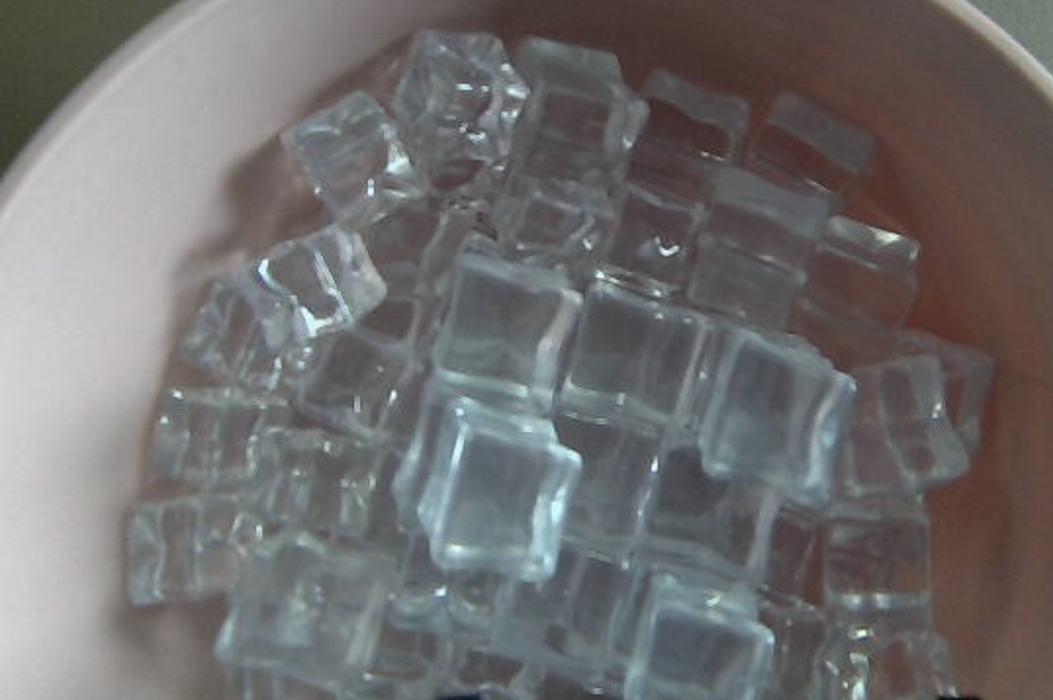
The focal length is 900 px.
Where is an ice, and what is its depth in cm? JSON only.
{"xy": [502, 474], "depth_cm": 16.4}
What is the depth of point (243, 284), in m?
0.173
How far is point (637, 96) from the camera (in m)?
0.182
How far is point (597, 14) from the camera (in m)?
0.170
